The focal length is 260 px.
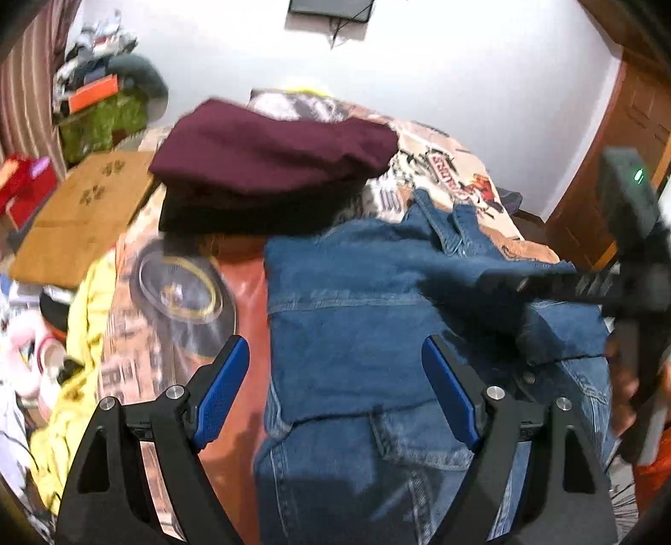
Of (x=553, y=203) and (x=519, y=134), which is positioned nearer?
(x=519, y=134)

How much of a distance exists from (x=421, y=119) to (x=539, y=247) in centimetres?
120.0

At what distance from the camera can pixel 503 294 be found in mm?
181

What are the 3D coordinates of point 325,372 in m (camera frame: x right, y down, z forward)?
(-0.008, 0.079, 0.196)

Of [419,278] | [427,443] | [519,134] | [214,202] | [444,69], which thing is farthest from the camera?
[519,134]

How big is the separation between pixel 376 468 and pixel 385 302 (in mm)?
156

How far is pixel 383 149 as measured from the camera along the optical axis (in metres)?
0.28

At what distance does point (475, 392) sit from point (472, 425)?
13mm

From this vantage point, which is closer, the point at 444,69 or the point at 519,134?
the point at 444,69

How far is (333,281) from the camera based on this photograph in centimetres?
26.2

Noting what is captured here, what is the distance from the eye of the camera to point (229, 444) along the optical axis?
0.17 m

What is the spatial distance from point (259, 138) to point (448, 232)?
10.70 inches

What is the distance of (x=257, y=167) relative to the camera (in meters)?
0.23

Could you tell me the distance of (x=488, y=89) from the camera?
3.598 feet

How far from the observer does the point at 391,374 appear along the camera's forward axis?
0.20 metres

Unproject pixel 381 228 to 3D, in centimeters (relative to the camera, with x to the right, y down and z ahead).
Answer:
(5.7, -5.5, 32.4)

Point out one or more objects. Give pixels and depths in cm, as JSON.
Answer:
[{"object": "bed", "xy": [455, 166], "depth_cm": 66.7}]

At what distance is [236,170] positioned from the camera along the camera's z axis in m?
0.23
